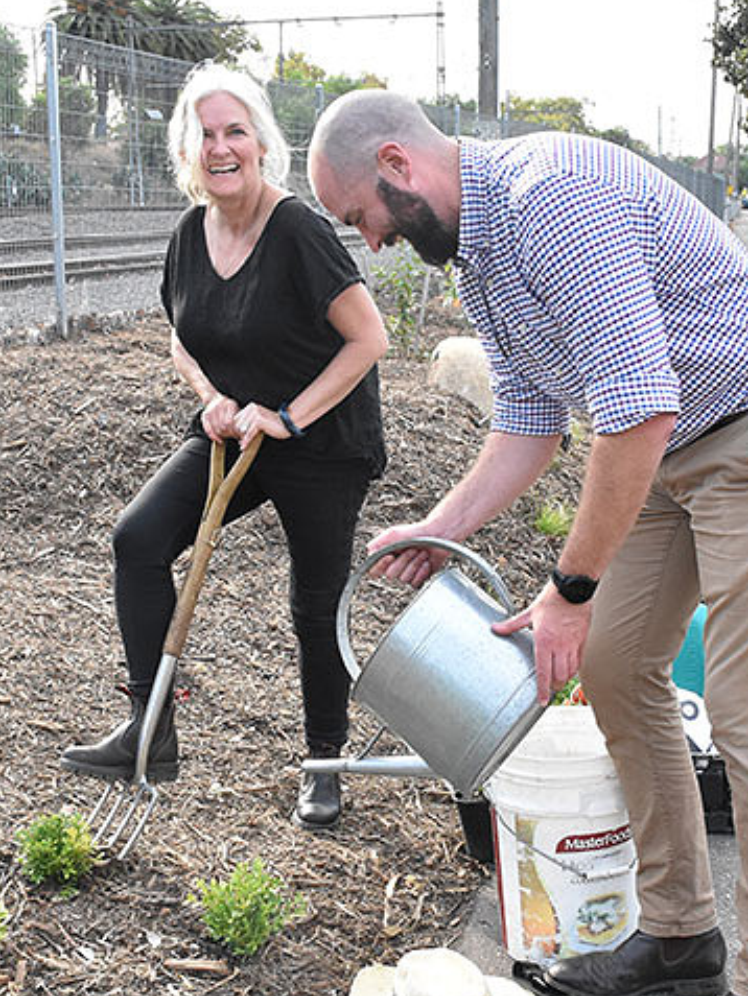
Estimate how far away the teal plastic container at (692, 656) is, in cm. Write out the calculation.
Opposite edges: (700, 604), (694, 694)
Actual span ≈ 25.7 cm
Apparent span = √((700 − 694)² + (694 − 604)²) = 90 px
Focal length ≈ 1450 px
Distance = focal length × actual span ÷ apparent span = 1450 × 25.7 ÷ 90 = 414.1 cm
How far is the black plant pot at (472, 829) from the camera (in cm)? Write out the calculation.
Opposite edges: (473, 798), (487, 866)
Actual span ≈ 18.1 cm
Apparent span = √((487 − 473)² + (866 − 798)²) = 69 px
Distance = focal length × actual span ÷ apparent span = 1450 × 18.1 ÷ 69 = 380.4 cm
